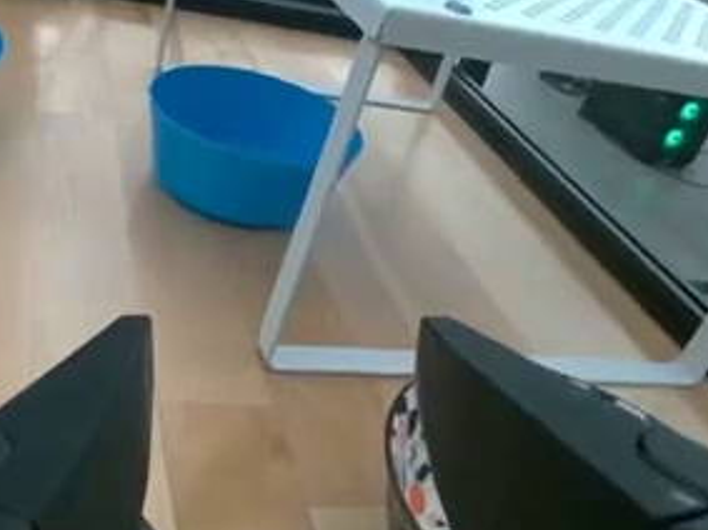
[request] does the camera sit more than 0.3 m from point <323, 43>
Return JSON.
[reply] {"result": true}
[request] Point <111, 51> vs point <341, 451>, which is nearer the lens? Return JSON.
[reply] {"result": "point <341, 451>"}
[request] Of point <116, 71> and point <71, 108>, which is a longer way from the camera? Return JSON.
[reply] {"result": "point <116, 71>"}
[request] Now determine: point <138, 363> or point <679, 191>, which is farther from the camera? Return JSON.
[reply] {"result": "point <679, 191>"}
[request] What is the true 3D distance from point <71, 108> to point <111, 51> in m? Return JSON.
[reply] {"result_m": 0.131}
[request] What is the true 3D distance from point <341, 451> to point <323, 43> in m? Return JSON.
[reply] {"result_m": 0.559}
